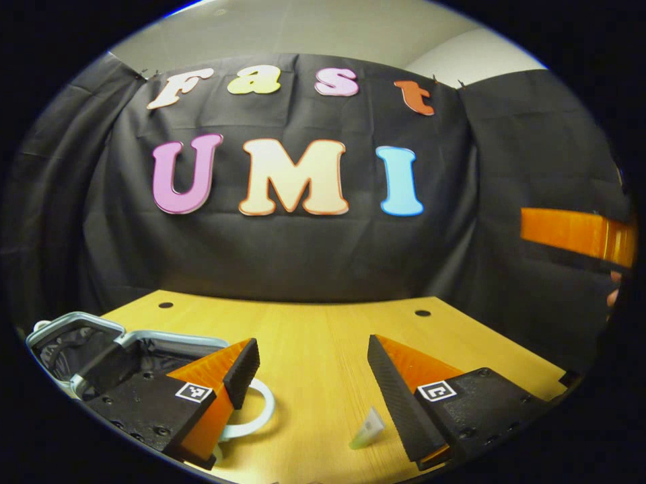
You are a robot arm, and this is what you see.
The photo places the spot at pixel (388, 330) at a depth of 48.7 cm.
In the comparison between the spot at pixel (443, 378) and the spot at pixel (175, 189), the closer to the camera is the spot at pixel (443, 378).
The estimated depth of the spot at pixel (364, 173) from the camera is 65.4 cm.
By my estimate, the spot at pixel (327, 119) is 62.3 cm from the camera.
The spot at pixel (192, 320) has a depth from the camera of 46.6 cm.
As the crow flies, the spot at pixel (192, 320) to the spot at pixel (388, 330) is 52.0 cm.
In this image, the depth of the spot at pixel (222, 216) is roughly 61.9 cm.
